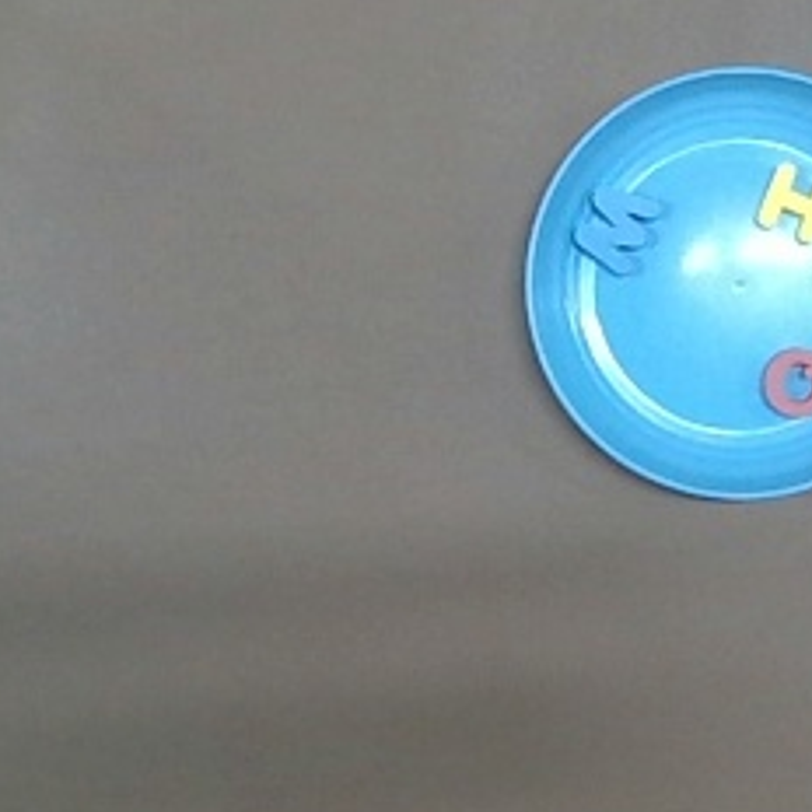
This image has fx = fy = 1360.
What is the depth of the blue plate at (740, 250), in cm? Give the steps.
True span ≈ 19.7 cm
Edges: (742, 71), (742, 498)
Span in the image = 498 − 71 = 427 px
Distance = focal length × true span ÷ span in the image = 1360 × 19.7 ÷ 427 = 62.7 cm
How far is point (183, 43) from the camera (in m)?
0.67
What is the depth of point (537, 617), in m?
0.66
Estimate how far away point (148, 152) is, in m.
0.67
